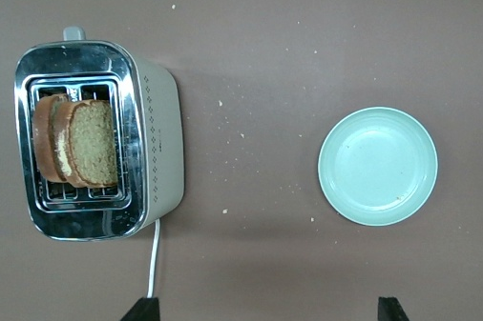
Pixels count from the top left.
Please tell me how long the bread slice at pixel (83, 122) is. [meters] 0.100 m.
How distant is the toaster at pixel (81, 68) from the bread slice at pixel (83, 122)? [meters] 0.071 m.
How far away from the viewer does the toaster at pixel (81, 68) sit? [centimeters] 44.3 cm.
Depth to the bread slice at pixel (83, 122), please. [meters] 0.427 m.
